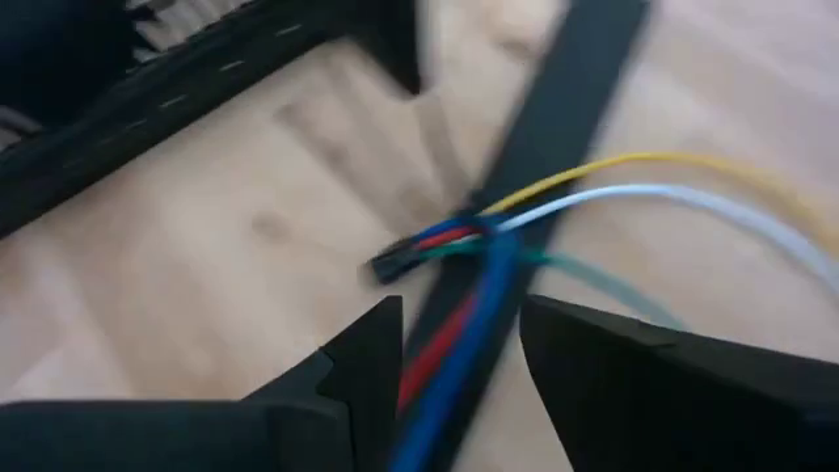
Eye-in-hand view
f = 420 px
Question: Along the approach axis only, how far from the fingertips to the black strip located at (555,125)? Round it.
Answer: around 16cm

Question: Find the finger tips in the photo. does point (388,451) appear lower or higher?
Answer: lower

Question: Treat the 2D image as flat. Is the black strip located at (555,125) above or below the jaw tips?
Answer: above

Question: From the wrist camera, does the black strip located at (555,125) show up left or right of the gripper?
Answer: right

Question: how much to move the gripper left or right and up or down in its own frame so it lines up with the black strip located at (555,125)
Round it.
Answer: right 7cm and up 3cm

